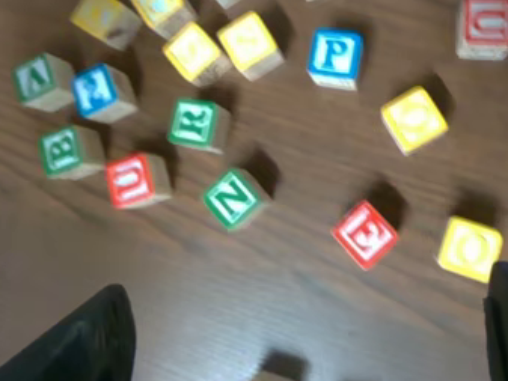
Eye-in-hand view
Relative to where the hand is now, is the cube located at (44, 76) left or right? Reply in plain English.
Left, judging by the image.

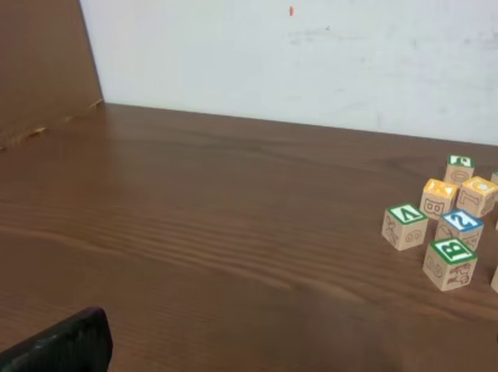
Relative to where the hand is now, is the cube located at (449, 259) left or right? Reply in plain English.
Right, judging by the image.

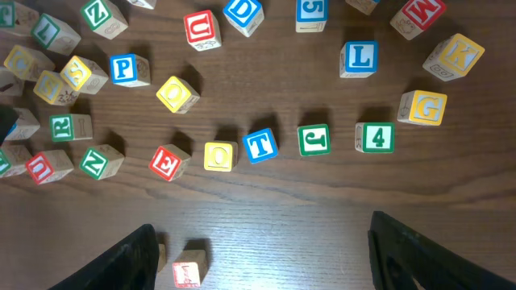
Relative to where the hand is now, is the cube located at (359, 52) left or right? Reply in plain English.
Right, judging by the image.

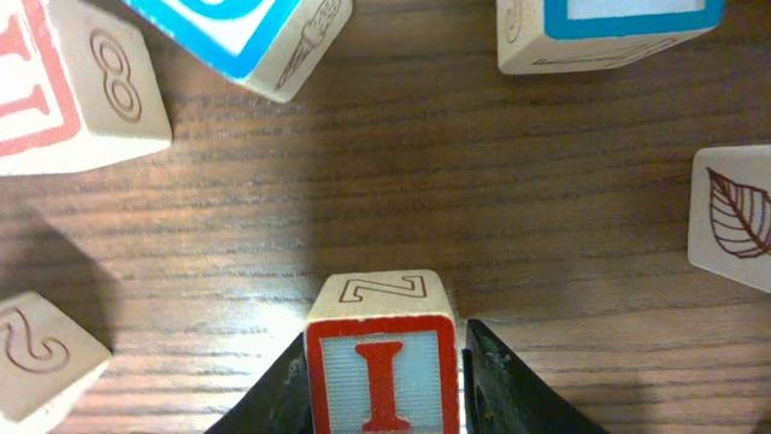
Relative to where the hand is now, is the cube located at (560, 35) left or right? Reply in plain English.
Right, judging by the image.

